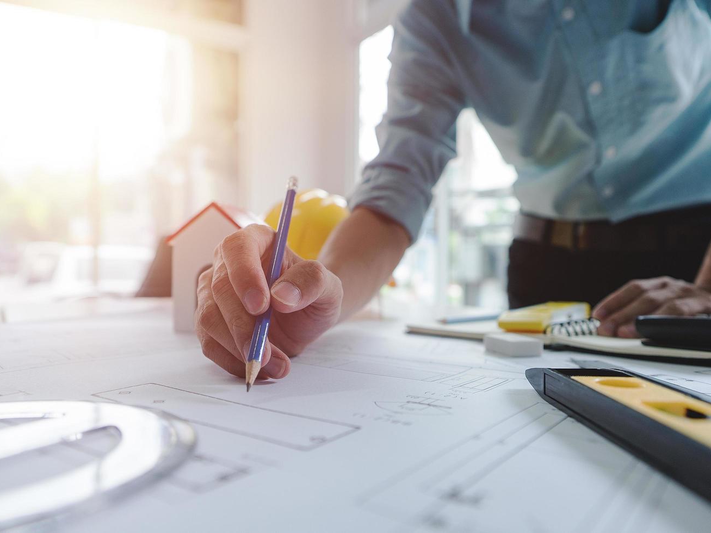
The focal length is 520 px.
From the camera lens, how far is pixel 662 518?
0.21 m

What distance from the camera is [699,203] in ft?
3.19

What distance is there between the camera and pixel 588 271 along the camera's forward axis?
1047 millimetres

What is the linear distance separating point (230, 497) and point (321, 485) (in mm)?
42

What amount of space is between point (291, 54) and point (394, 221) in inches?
129

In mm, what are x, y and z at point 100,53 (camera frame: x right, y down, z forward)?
(-1644, -1378, 3294)

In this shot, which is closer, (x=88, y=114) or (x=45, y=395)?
(x=45, y=395)

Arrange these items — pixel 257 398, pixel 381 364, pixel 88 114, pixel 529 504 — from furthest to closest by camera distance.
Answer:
pixel 88 114, pixel 381 364, pixel 257 398, pixel 529 504

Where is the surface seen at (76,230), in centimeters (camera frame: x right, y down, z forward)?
(-184, -24, 337)

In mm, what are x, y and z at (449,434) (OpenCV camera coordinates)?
(57, 102, 319)

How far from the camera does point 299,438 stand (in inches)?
12.2

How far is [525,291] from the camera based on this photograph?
46.6 inches

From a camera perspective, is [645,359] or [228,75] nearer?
[645,359]

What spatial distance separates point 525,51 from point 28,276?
134 inches

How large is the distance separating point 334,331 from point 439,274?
9.23 feet

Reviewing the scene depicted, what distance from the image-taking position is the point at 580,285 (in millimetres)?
1062

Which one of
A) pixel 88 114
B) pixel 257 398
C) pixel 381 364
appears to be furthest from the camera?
pixel 88 114

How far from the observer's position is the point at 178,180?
3589 millimetres

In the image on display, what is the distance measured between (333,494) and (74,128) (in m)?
3.67

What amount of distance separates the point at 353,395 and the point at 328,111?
147 inches

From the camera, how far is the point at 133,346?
67 centimetres

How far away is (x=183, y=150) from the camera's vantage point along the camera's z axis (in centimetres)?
357

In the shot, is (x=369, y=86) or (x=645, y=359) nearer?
(x=645, y=359)
